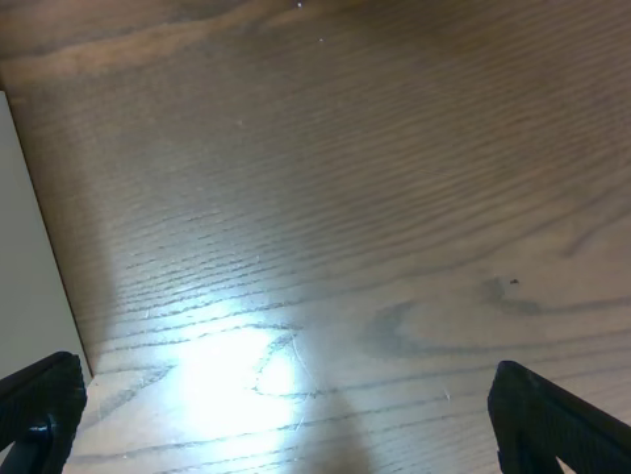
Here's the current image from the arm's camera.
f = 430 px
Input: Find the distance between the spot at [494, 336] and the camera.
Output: 11.5 in.
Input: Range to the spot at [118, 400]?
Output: 10.9 in.
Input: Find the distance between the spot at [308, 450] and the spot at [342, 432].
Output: 1.1 in.
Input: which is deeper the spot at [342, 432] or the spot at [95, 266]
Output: The spot at [342, 432].
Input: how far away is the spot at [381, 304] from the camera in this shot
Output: 11.0 in.
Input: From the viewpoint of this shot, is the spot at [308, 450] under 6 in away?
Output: No.
